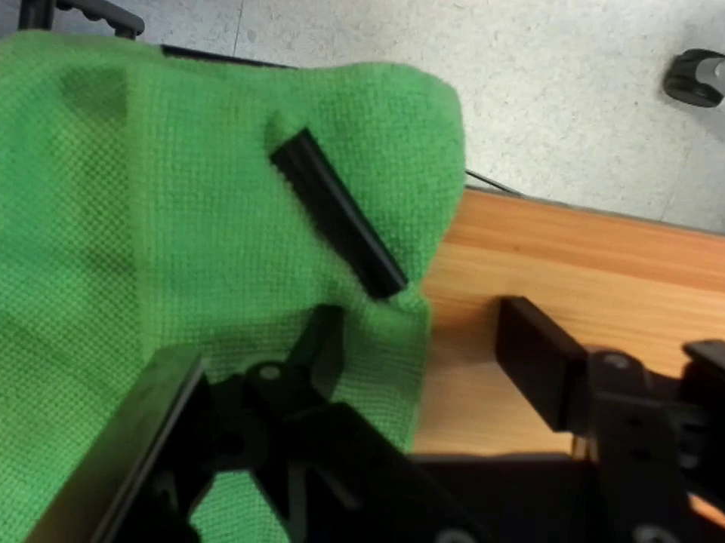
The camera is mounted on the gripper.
**The black strip located at (341,215) further away than the spot at (492,465)? Yes or no?**
yes

**what depth is the spot at (532,85) at
Measure in centimeters.**
75.3 centimetres

**Please identify which of the spot at (675,466) and the spot at (692,108) is nearest the camera.**
the spot at (675,466)

**Check whether the distance from the camera to the spot at (393,142) exceeds 10 centimetres. Yes or no?**
yes

**What's the straight distance from the spot at (675,466) over to the black strip located at (341,215), in centimeters?**
8.9 centimetres

